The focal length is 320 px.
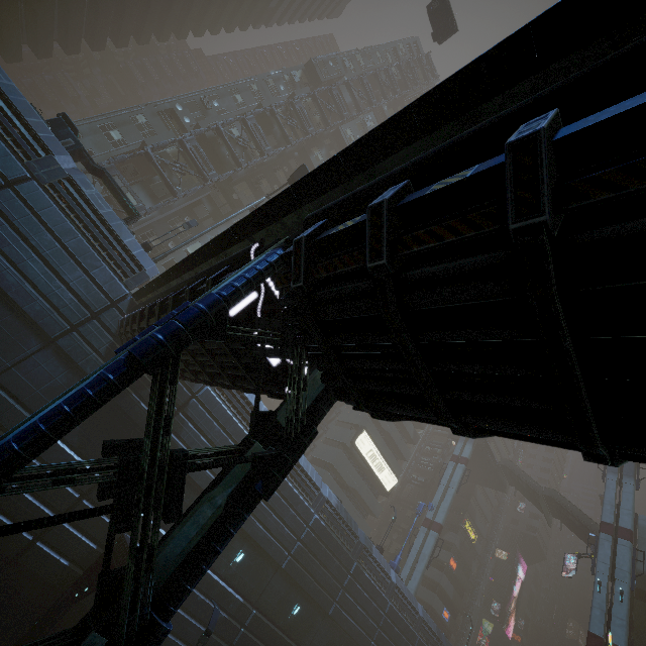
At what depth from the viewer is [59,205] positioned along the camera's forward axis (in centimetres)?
1473

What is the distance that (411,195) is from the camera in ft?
10.9

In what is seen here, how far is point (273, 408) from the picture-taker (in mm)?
65000

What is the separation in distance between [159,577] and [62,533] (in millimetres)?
13814

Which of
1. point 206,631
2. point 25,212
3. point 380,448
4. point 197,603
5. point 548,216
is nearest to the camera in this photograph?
point 548,216

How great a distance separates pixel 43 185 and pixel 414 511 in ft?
191

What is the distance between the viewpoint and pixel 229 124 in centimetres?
3328

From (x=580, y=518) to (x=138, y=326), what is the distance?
5441 centimetres

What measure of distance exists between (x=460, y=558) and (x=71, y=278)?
64.6 m

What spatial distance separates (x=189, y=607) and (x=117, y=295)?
1608 cm

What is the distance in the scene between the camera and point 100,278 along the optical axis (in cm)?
1497

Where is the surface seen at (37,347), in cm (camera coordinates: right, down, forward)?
(-1196, 104, 1355)

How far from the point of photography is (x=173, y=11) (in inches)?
1547

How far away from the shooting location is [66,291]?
14.1 metres

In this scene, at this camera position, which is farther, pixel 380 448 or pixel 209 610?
pixel 380 448

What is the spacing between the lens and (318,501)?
22734mm

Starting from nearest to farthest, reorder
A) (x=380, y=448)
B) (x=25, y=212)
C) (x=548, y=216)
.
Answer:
(x=548, y=216)
(x=25, y=212)
(x=380, y=448)

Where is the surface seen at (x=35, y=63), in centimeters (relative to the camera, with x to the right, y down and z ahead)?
(-4387, -3971, 4934)

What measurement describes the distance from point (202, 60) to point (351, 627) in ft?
297

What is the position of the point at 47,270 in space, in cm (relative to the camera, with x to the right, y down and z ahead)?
(-1176, -226, 1380)

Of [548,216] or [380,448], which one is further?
[380,448]

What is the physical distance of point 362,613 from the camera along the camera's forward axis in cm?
2412

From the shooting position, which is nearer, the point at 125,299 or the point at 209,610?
the point at 125,299
